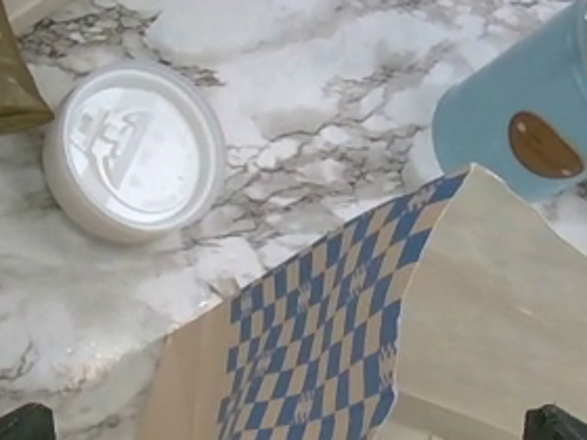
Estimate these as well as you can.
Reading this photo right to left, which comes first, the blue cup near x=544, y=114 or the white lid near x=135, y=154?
The blue cup.
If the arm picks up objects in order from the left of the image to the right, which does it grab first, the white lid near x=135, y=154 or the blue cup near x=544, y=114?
The white lid.
